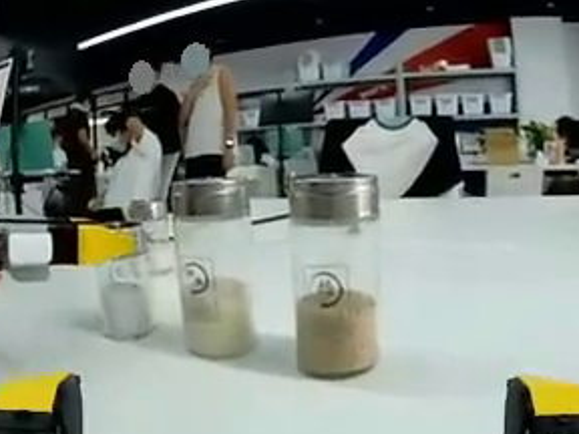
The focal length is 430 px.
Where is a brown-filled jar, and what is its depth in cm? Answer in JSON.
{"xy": [336, 278], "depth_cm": 23.8}
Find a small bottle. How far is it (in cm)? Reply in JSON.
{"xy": [125, 282], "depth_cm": 30.8}
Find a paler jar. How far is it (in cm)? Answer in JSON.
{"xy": [218, 266], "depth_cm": 27.2}
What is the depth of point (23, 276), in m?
0.245
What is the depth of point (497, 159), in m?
2.842
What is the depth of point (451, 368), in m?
0.241
